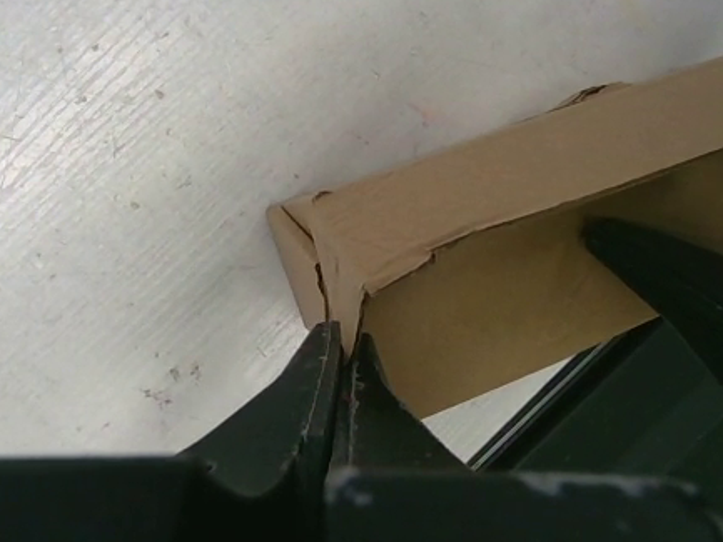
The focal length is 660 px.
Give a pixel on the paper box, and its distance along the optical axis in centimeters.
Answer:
(503, 220), 13.2 centimeters

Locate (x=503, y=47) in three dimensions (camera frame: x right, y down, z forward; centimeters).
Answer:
(5.5, -8.7, 25.3)

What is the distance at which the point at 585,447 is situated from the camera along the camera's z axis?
0.975ft

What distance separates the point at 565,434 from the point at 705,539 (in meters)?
0.280

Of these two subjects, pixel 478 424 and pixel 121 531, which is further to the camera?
pixel 478 424

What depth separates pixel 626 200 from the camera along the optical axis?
0.177 meters

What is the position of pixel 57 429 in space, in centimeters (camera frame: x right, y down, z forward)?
(-11.2, 5.8, 24.1)

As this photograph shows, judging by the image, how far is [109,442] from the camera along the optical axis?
0.247 metres

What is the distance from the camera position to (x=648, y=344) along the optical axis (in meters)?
0.296

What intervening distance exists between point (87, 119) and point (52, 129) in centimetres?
1.2

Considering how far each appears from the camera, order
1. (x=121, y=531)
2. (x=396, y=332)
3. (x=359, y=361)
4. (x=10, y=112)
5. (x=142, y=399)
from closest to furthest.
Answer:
(x=121, y=531)
(x=359, y=361)
(x=396, y=332)
(x=10, y=112)
(x=142, y=399)

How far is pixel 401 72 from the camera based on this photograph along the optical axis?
245 millimetres

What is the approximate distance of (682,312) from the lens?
5.74 inches

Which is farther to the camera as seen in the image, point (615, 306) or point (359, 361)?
point (615, 306)

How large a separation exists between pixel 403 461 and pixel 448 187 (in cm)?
8.5

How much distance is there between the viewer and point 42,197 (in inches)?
8.83

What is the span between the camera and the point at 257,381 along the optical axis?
10.09 inches

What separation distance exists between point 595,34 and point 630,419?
171 mm
